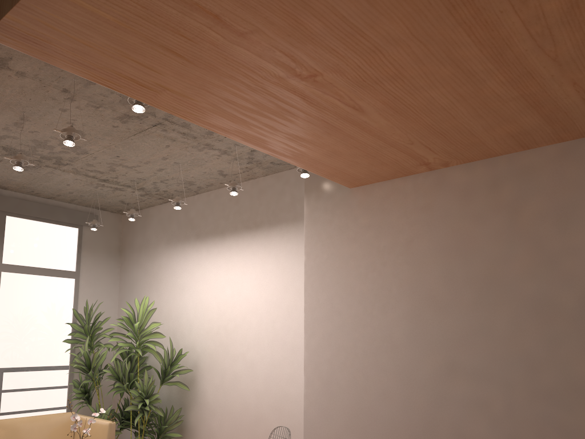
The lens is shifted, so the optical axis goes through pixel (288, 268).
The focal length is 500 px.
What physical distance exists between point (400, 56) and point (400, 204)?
5.35 feet

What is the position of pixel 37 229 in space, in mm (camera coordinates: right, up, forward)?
(-3198, 496, 6414)

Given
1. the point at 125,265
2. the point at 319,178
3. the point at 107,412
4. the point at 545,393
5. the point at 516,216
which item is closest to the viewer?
the point at 545,393

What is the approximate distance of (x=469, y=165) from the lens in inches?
131

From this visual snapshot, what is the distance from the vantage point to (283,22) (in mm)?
1866

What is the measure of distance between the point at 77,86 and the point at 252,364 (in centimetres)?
313

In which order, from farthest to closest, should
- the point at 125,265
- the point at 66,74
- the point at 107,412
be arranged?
the point at 125,265 > the point at 107,412 > the point at 66,74

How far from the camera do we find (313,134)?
114 inches

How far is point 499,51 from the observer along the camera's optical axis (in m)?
2.04

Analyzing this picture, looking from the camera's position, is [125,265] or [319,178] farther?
[125,265]

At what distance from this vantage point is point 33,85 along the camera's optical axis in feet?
11.8

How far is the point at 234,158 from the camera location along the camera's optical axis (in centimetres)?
463

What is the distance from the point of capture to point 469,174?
3318mm

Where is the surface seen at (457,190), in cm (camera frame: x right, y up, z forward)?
(112, 52, 336)

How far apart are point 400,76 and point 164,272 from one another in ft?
16.1

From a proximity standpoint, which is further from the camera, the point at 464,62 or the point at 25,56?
the point at 25,56

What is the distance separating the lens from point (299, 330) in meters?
5.01

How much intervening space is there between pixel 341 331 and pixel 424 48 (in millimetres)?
2267

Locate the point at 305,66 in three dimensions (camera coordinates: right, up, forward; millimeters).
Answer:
(74, 868, 2163)

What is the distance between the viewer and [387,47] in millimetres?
2017

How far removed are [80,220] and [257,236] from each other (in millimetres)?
2808

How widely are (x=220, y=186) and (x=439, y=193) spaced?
3.13 meters
